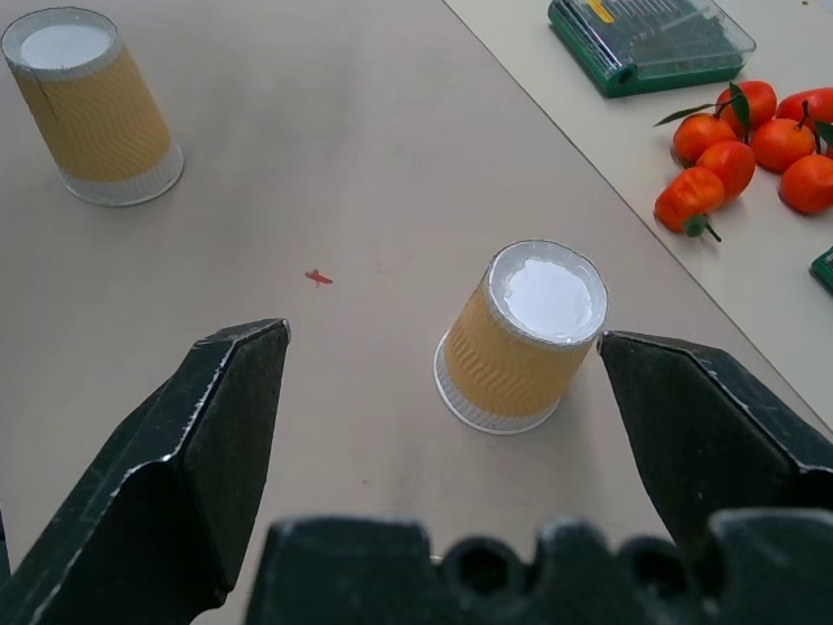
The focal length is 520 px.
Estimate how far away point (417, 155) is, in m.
0.363
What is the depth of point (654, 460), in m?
0.084
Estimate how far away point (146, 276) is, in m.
0.284
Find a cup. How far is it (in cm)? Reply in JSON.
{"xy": [518, 341], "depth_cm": 21.3}
